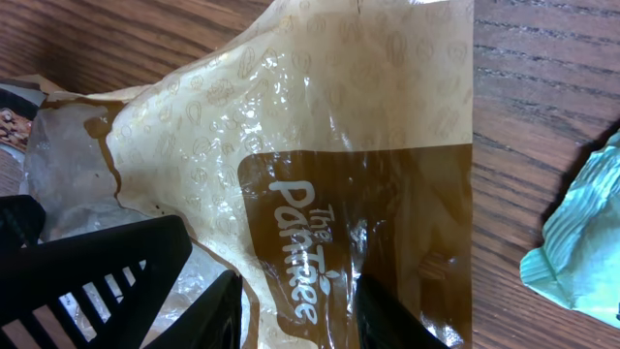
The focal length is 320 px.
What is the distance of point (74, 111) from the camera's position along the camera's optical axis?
13.0cm

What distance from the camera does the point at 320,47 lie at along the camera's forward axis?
0.100 metres

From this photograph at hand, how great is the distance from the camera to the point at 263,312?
129mm

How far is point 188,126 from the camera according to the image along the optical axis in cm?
11.4

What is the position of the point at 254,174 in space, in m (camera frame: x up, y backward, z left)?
(-0.001, -0.113, 0.019)

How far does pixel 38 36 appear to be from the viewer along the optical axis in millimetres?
152

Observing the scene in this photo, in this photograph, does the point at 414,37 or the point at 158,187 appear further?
the point at 158,187

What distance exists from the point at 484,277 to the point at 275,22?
12.2 cm

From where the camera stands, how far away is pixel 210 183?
0.117 meters

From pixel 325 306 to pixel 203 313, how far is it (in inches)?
2.43

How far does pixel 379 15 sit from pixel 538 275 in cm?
10.1

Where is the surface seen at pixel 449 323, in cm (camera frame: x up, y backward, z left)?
(-5.9, -12.3, -5.6)

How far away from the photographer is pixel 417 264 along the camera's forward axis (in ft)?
0.389

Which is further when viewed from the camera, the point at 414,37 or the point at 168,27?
the point at 168,27

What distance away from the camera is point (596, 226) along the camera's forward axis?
92 millimetres

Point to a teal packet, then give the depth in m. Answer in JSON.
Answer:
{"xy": [581, 242], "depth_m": 0.094}

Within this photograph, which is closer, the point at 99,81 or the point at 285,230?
the point at 285,230

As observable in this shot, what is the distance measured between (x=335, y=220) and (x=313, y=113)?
0.126 ft
